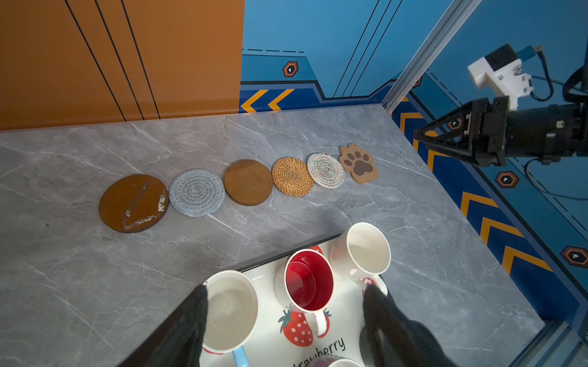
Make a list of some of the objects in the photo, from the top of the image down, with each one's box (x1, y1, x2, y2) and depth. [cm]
1. paw-shaped coaster: [339, 143, 379, 184]; 59.0 cm
2. gray woven coaster: [307, 153, 345, 189]; 54.2 cm
3. tan woven coaster: [272, 157, 314, 196]; 50.8 cm
4. brown wooden coaster: [224, 159, 273, 206]; 46.3 cm
5. gray woven coaster: [169, 169, 225, 218]; 42.5 cm
6. brown wooden coaster: [99, 174, 169, 233]; 38.2 cm
7. white mug: [330, 222, 391, 294]; 41.5 cm
8. white strawberry tray: [199, 239, 365, 367]; 34.2 cm
9. white mug: [274, 249, 334, 336]; 38.8 cm
10. white mug: [203, 270, 259, 367]; 28.1 cm

